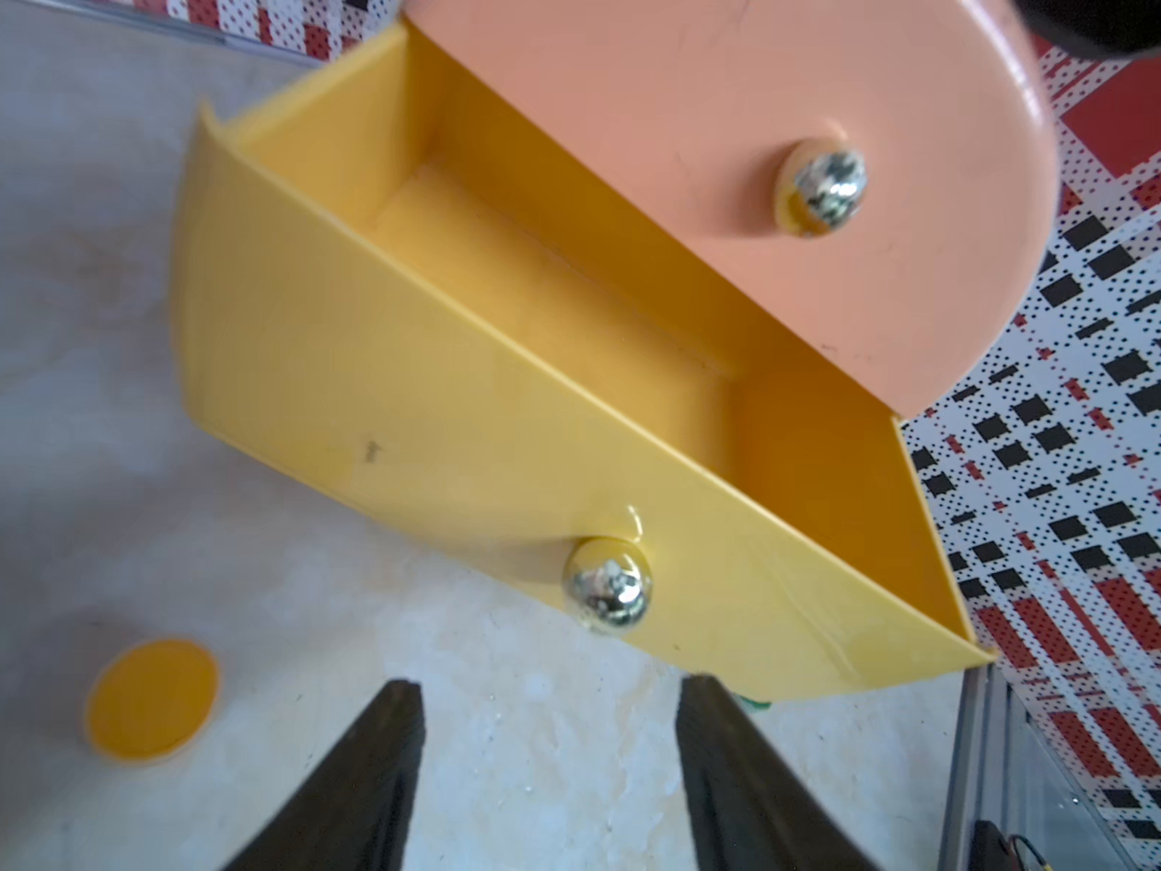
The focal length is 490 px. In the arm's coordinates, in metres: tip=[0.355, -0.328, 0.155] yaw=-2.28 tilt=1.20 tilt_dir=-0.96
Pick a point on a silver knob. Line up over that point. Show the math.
Silver knob: pixel (604, 573)
Going straight down, the gripper lands at: (354, 771)
Gap right in the image ≈ 0.014 m
Gap up in the image ≈ 0.028 m
Image right, in the arm's axes = (cos(yaw), sin(yaw)) = (cos(-2.28), sin(-2.28)) = (-0.651, -0.759)
Image up, in the arm's axes = (-sin(yaw), cos(yaw)) = (0.759, -0.651)
Move = gap right · image right + gap up · image up = 0.014 · (-0.651, -0.759) + 0.028 · (0.759, -0.651) = (0.012, -0.029) m
Target = tip + move = (0.355, -0.328) + (0.012, -0.029) = (0.367, -0.357) m
Distance to move = √(0.012² + (-0.029)²) = 0.031 m
Lined up already (within 0.02 m)? 0.031 ≥ 0.02, so no
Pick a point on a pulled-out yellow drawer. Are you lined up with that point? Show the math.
Pulled-out yellow drawer: pixel (454, 340)
Going straight down, the gripper lands at: (354, 771)
Gap right in the image ≈ -0.038 m, ignoring height (the point only appears right of the landing spot because of the viewpoint)
Gap up in the image ≈ 0.046 m
Image right, in the arm's axes = (cos(yaw), sin(yaw)) = (cos(-2.28), sin(-2.28)) = (-0.651, -0.759)
Image up, in the arm's axes = (-sin(yaw), cos(yaw)) = (0.759, -0.651)
Move = gap right · image right + gap up · image up = -0.038 · (-0.651, -0.759) + 0.046 · (0.759, -0.651) = (0.060, -0.001) m
Target = tip + move = (0.355, -0.328) + (0.060, -0.001) = (0.415, -0.329) m
Distance to move = √(0.060² + (-0.001)²) = 0.060 m
Lined up (within 0.02 m)? 0.060 ≥ 0.02, so no
